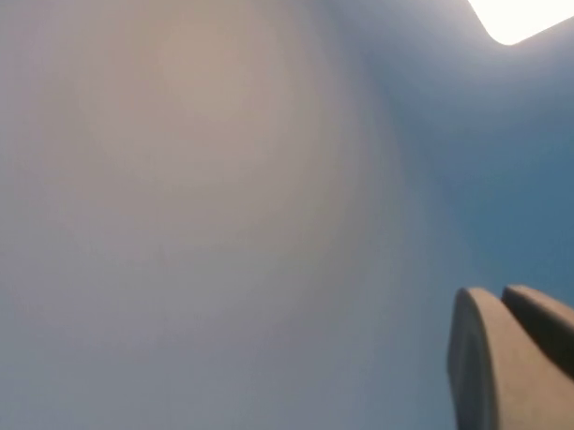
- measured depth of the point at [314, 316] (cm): 83.9
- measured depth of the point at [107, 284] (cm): 71.9
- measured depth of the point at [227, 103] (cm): 81.0
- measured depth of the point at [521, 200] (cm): 94.2
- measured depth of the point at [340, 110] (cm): 91.8
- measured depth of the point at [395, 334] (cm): 89.1
